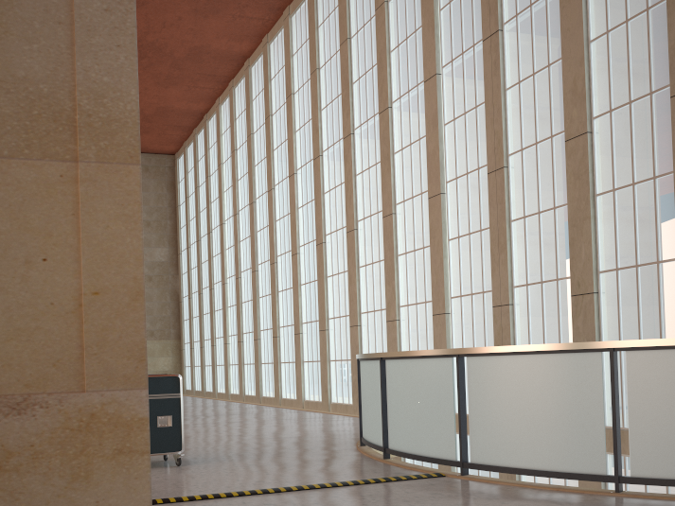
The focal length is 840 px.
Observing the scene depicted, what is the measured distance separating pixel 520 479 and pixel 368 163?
13.3m

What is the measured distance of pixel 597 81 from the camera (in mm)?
18493

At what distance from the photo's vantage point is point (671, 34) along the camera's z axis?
1629 centimetres

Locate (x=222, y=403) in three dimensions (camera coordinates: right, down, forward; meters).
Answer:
(-5.12, 6.64, 36.68)

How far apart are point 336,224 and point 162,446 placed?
19858 millimetres

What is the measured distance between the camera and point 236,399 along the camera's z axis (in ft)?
153

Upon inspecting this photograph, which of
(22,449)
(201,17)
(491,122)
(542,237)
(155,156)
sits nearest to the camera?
(22,449)

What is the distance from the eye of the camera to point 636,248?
1705 cm

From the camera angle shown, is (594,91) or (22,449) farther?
(594,91)

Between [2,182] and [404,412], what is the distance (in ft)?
23.6

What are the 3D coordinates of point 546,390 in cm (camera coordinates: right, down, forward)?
(257, 168, 1011)

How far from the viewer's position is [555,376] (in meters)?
10.0

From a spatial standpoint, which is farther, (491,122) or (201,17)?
(201,17)

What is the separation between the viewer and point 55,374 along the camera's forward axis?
24.3 ft

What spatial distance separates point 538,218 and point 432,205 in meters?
5.25

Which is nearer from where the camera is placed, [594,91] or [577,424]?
[577,424]

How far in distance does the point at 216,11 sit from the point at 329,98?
8.45 meters

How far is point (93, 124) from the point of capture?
780 cm

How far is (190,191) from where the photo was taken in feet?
192

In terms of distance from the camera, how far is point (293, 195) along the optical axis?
123ft

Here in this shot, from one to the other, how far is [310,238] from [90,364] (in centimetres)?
2815

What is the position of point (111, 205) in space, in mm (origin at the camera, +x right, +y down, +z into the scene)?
(-2053, -421, 7753)

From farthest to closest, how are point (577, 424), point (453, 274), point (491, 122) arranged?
point (453, 274) > point (491, 122) > point (577, 424)
